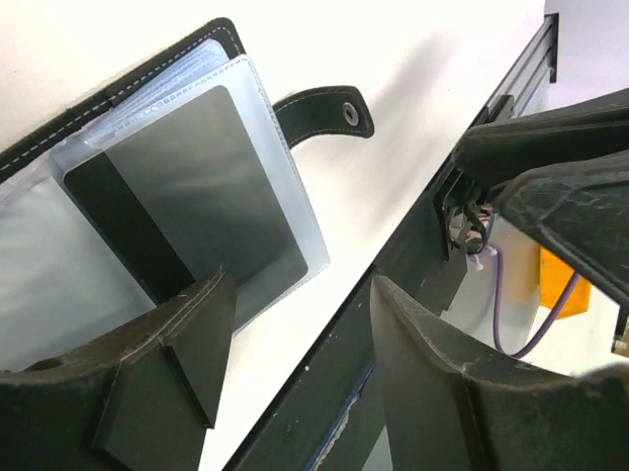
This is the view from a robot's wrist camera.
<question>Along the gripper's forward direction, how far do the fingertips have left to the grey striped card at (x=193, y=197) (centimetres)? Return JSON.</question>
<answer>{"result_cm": 1.9}</answer>
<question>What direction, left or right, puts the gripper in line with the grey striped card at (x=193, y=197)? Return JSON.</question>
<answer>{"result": "left"}</answer>
